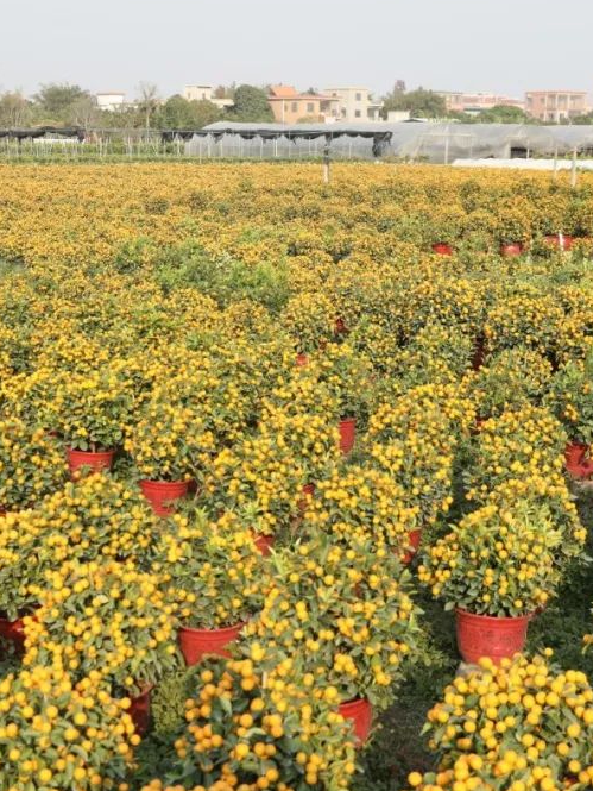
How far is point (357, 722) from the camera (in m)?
4.945
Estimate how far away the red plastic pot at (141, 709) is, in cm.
511.3
